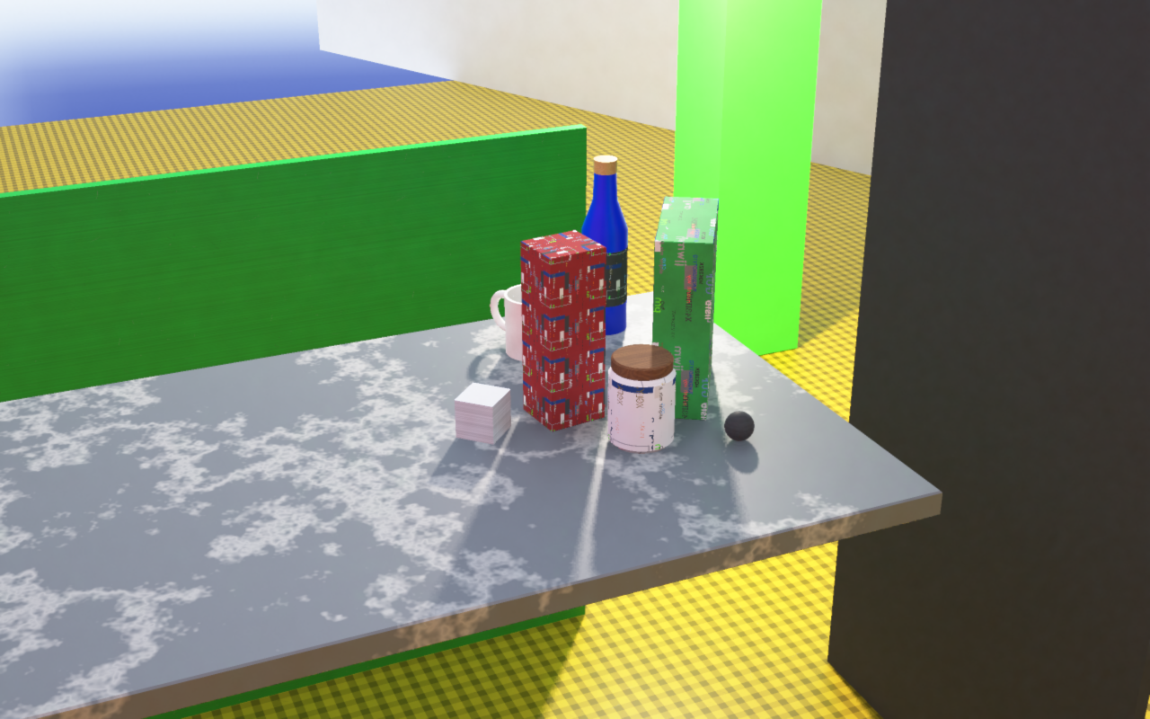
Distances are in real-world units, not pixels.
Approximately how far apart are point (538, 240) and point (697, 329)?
204mm

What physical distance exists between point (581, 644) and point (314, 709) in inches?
18.79

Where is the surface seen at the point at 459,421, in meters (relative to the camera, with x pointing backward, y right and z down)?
(-1.581, -0.130, 0.069)

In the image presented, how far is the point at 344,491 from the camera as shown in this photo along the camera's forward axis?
4.865ft

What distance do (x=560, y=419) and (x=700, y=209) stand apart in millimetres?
295

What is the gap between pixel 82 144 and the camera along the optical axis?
17.677 feet

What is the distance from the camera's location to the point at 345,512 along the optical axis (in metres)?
1.443

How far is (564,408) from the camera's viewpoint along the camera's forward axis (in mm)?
1600

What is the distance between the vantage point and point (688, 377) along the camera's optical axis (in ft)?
5.279

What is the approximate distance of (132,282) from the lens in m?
2.001

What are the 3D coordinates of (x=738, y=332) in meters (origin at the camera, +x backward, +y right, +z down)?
(-3.553, 0.411, -0.067)

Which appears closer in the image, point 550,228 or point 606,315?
point 606,315

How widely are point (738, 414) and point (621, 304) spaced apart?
12.94 inches

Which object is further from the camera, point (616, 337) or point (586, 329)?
point (616, 337)

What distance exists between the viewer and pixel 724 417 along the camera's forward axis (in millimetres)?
1637

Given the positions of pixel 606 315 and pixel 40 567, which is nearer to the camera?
pixel 40 567

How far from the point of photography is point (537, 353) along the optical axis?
1.590m

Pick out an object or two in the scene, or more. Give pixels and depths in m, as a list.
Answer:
- block (482,413): 1.565 m
- bottle (612,236): 1.796 m
